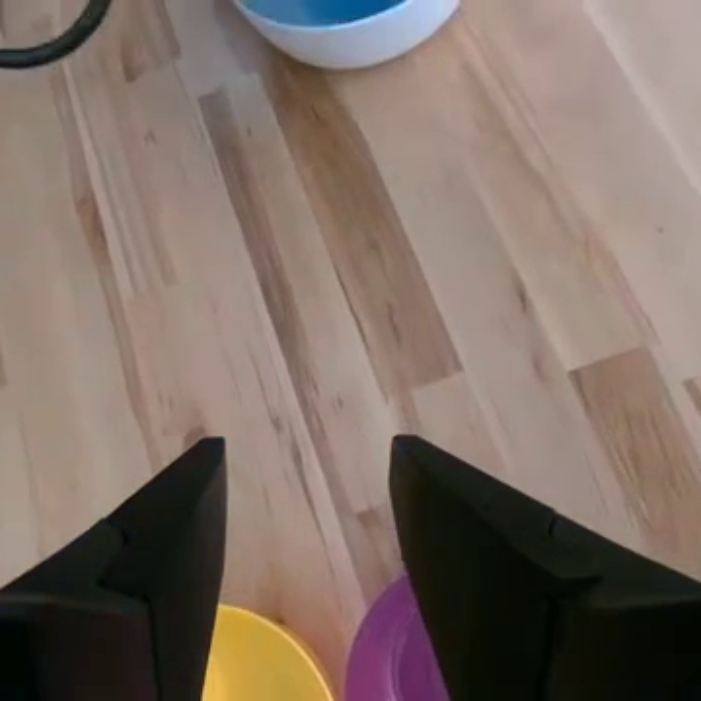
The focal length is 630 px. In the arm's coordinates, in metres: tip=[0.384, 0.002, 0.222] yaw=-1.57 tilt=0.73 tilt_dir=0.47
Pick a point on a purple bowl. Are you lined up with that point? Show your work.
Purple bowl: at (394, 672)
Going straight down, the gripper lands at: (452, 509)
Gap right in the image ≈ -0.032 m
Gap up in the image ≈ -0.077 m
Image right, in the arm's axes = (cos(yaw), sin(yaw)) = (cos(-1.57), sin(-1.57)) = (0.001, -1.000)
Image up, in the arm's axes = (-sin(yaw), cos(yaw)) = (1.000, 0.001)
Move = gap right * image right + gap up * image up = -0.032 * (0.001, -1.000) + (-0.077) * (1.000, 0.001) = (-0.077, 0.032) m
New position = tip + move = (0.384, 0.002) + (-0.077, 0.032) = (0.307, 0.034) m
Distance to move = sqrt((-0.077)^2 + 0.032^2) = 0.083 m
Lined up (within 0.02 m)? 0.083 >= 0.02, so no
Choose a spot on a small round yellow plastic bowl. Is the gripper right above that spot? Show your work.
Small round yellow plastic bowl: at (259, 664)
Going straight down, the gripper lands at: (452, 509)
Gap right in the image ≈ -0.100 m
Gap up in the image ≈ -0.077 m
Image right, in the arm's axes = (cos(yaw), sin(yaw)) = (cos(-1.57), sin(-1.57)) = (0.001, -1.000)
Image up, in the arm's axes = (-sin(yaw), cos(yaw)) = (1.000, 0.001)
Move = gap right * image right + gap up * image up = -0.100 * (0.001, -1.000) + (-0.077) * (1.000, 0.001) = (-0.077, 0.100) m
New position = tip + move = (0.384, 0.002) + (-0.077, 0.100) = (0.307, 0.102) m
Distance to move = sqrt((-0.077)^2 + 0.100^2) = 0.126 m
Lined up (within 0.02 m)? 0.126 >= 0.02, so no
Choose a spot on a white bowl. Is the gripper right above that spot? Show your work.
White bowl: at (365, 41)
Going straight down, the gripper lands at: (452, 509)
Gap right in the image ≈ -0.022 m
Gap up in the image ≈ 0.245 m
Image right, in the arm's axes = (cos(yaw), sin(yaw)) = (cos(-1.57), sin(-1.57)) = (0.001, -1.000)
Image up, in the arm's axes = (-sin(yaw), cos(yaw)) = (1.000, 0.001)
Move = gap right * image right + gap up * image up = -0.022 * (0.001, -1.000) + 0.245 * (1.000, 0.001) = (0.245, 0.022) m
New position = tip + move = (0.384, 0.002) + (0.245, 0.022) = (0.629, 0.024) m
Distance to move = sqrt(0.245^2 + 0.022^2) = 0.246 m
Lined up (within 0.02 m)? 0.246 >= 0.02, so no
